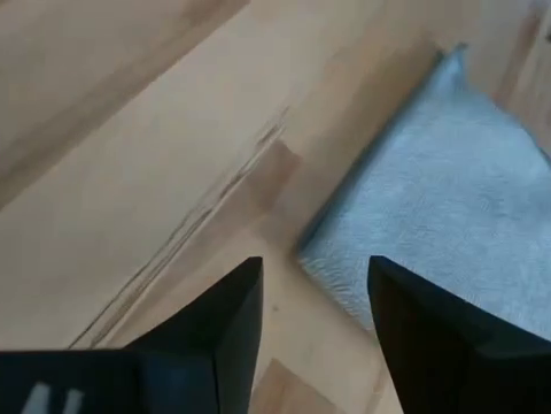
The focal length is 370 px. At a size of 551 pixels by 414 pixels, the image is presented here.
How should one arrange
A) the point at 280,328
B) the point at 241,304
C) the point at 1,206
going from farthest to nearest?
1. the point at 280,328
2. the point at 1,206
3. the point at 241,304

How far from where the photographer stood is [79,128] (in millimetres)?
112

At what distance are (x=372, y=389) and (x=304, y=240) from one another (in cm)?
5.9

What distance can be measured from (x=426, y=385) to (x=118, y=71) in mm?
122

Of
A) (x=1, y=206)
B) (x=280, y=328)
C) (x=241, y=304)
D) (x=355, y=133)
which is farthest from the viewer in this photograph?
(x=355, y=133)

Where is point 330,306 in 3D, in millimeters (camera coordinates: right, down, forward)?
(20, 36, 133)

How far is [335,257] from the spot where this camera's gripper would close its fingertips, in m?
0.031

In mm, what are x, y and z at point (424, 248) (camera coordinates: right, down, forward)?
(64, 18, 158)

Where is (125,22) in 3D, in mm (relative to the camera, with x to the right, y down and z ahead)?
(-50, -62, 125)

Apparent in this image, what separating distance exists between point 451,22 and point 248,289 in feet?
0.665

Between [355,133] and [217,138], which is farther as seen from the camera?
[355,133]

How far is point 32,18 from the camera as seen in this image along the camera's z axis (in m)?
0.113

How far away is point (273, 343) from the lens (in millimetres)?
122

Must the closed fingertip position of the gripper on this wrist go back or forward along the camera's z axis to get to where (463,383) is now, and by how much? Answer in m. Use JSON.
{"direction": "back", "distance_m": 0.049}

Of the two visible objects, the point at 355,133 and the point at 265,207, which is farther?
the point at 355,133

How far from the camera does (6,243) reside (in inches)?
3.86

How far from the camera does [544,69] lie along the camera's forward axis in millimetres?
239

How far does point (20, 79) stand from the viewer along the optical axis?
0.108 meters

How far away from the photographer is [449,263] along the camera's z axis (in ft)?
0.534

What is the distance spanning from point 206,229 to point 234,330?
0.056 meters

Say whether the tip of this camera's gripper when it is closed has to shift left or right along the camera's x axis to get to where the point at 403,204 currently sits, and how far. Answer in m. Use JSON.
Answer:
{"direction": "right", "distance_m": 0.042}

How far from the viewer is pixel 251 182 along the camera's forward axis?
0.131 metres

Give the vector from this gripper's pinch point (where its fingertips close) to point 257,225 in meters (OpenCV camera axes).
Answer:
(-0.019, -0.012, 0.020)

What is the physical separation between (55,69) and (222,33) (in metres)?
0.059

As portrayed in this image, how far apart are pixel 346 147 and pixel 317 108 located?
0.78 inches

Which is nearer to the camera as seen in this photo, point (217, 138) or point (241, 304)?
point (241, 304)

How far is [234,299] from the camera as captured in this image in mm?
78
